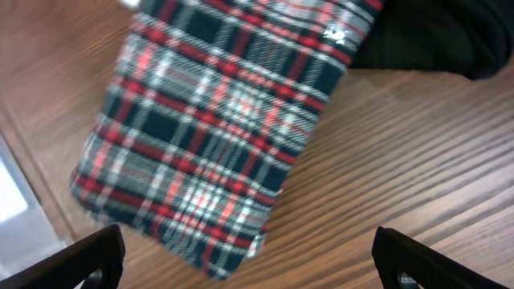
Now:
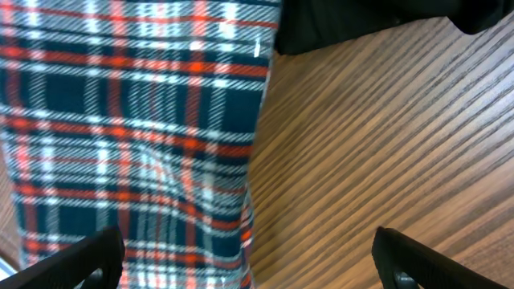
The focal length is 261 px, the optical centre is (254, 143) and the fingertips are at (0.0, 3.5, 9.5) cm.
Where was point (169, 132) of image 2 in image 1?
[270, 79]
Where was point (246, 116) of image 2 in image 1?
[331, 83]
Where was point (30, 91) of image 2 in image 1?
[178, 15]
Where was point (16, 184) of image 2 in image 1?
[124, 80]
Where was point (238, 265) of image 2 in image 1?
[271, 203]
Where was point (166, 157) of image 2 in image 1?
[261, 95]
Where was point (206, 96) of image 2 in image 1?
[309, 62]
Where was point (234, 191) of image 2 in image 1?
[305, 132]
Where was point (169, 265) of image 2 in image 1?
[218, 186]
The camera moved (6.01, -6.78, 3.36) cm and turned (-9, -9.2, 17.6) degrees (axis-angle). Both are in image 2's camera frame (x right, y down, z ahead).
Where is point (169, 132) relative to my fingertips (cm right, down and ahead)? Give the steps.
Same point in image 1: (270, 79)
Lens distortion: small
Without the rotation = (270, 79) rotated by (9, 9.2, -17.6) degrees = (286, 24)
Disparity in x = 286 - 169 = 117 px
Pixels from centre = 286 - 254 = 32 px
Depth = (focal length * move right - pixels from centre * move ahead) / disparity = (261 * 6.01 - 32 * 3.36) / 117 = (1568.61 - 107.52) / 117 = 1461.09 / 117 = 12.5 cm
Right of the camera = (x - centre x) * depth / focal length = (169 - 254) * 12.5 / 261 = -4.1 cm
Down from the camera = (y - centre y) * depth / focal length = (132 - 143) * 12.5 / 261 = -0.5 cm
Offset = (right, down, depth) - fingertips = (-4.1, -0.5, 12.5) - (0.0, 3.5, 9.5) = (-4.1, -4.0, 3.0) cm
Between the fingers? no
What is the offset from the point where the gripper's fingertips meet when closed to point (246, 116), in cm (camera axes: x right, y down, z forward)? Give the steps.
Same point in image 1: (331, 83)
Lens distortion: small
Without the rotation = (331, 83) rotated by (9, 9.2, -17.6) degrees = (353, 3)
Disparity in y = 3 - 116 = -113 px
Pixels from centre = 3 - 143 = -140 px
Depth = (focal length * move down - pixels from centre * move ahead) / disparity = (261 * (-6.78) - (-140) * 3.36) / (-113) = (-1769.58 - (-470.4)) / (-113) = -1299.18 / (-113) = 11.5 cm
Right of the camera = (x - centre x) * depth / focal length = (246 - 254) * 11.5 / 261 = -0.4 cm
Down from the camera = (y - centre y) * depth / focal length = (116 - 143) * 11.5 / 261 = -1.2 cm
Offset = (right, down, depth) - fingertips = (-0.4, -1.2, 11.5) - (0.0, 3.5, 9.5) = (-0.4, -4.7, 2.0) cm
Between the fingers? no
